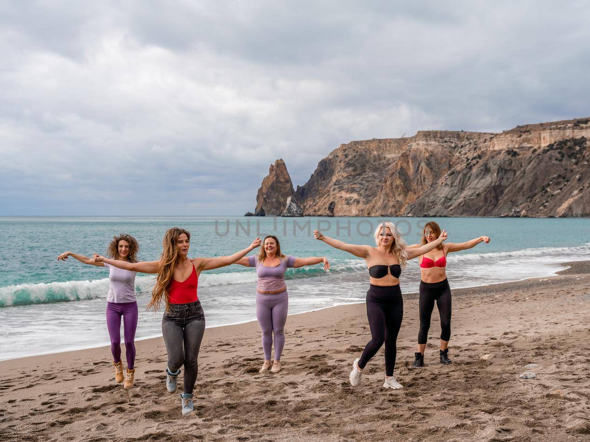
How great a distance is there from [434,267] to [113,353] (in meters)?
4.09

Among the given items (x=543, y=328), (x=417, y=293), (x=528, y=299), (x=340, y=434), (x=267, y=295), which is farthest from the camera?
(x=417, y=293)

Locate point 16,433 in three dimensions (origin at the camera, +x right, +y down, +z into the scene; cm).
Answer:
(-250, 192, 442)

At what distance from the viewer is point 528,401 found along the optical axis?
442cm

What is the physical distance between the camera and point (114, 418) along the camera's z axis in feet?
15.4

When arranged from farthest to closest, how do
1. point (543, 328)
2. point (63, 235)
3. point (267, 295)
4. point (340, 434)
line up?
1. point (63, 235)
2. point (543, 328)
3. point (267, 295)
4. point (340, 434)

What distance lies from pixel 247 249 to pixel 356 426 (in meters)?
2.29

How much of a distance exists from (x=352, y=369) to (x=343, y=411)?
1.49 metres

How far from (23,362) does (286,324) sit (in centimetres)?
474

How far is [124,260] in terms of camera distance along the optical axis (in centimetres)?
604

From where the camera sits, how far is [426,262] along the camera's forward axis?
6140mm

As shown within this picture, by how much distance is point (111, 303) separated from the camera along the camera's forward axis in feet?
19.0

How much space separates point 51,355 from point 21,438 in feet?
13.1

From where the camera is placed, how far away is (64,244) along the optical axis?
48.4 metres

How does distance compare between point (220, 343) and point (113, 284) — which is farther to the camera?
point (220, 343)

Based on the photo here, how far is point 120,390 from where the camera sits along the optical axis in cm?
560

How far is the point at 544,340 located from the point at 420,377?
255 centimetres

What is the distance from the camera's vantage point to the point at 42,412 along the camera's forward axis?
5002 mm

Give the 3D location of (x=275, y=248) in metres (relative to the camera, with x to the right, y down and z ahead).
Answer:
(-0.25, 0.36, 6.19)

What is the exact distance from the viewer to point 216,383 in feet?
18.8

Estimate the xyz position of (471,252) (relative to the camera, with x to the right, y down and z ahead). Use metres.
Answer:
(12.22, 2.20, 32.42)

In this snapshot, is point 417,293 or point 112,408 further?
point 417,293

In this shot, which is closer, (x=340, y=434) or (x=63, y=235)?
(x=340, y=434)
